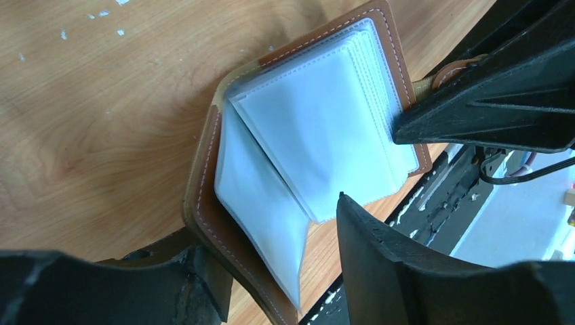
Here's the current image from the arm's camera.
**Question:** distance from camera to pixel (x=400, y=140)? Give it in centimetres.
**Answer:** 14.4 centimetres

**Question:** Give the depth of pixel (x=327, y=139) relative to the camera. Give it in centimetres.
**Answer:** 13.3 centimetres

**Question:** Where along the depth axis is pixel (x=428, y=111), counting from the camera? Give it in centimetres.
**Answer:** 13.3 centimetres

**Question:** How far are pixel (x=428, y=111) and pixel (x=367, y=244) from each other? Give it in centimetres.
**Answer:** 7.5 centimetres

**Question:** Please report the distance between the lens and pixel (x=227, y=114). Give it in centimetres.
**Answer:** 11.1 centimetres

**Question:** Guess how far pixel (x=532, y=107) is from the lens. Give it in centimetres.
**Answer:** 12.7 centimetres

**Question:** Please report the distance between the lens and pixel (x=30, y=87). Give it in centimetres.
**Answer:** 10.0 centimetres

